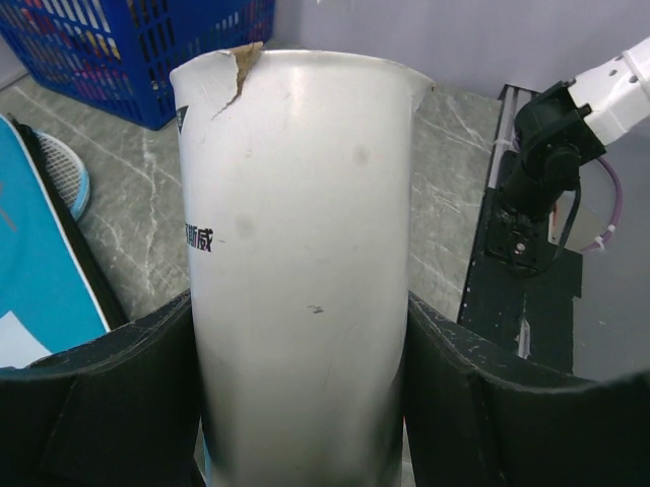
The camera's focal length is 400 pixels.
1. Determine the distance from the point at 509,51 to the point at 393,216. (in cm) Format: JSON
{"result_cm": 69.5}
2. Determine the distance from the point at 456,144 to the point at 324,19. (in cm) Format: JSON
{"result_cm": 34.7}
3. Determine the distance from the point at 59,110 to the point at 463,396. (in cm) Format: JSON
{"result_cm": 68.1}
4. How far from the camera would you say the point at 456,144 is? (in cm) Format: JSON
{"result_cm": 58.8}
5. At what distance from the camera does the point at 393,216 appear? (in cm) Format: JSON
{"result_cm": 9.5}
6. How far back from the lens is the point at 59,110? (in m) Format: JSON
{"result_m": 0.570}
